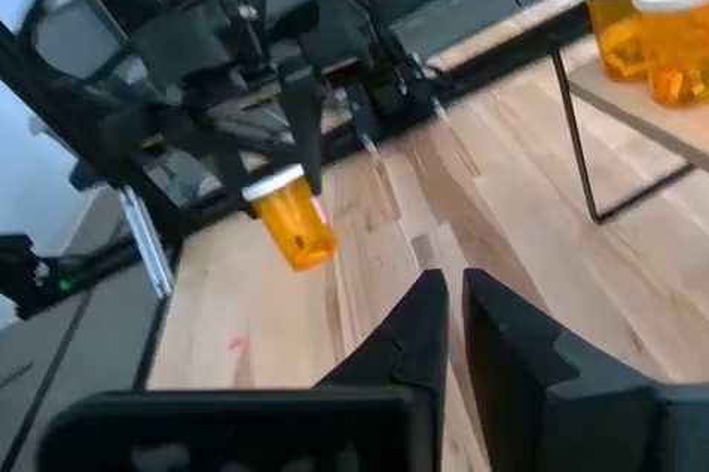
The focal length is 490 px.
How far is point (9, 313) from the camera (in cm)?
256.1
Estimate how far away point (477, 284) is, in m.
0.095
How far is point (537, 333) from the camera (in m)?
0.073
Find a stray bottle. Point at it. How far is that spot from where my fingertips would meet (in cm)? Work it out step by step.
Where the fingertips would meet: at (461, 287), depth: about 10.9 cm
Stray bottle: at (280, 196), depth: about 35.1 cm
Forward = object depth - fingertip depth = 35.1 - 10.9 = 24.2 cm
Right of the fingertips: about -10.8 cm
Down from the fingertips: about -2.5 cm
Straight-line distance = sqrt(forward^2 + right^2 + down^2) = sqrt(24.2^2 + (-10.8)^2 + (-2.5)^2) = 26.6 cm
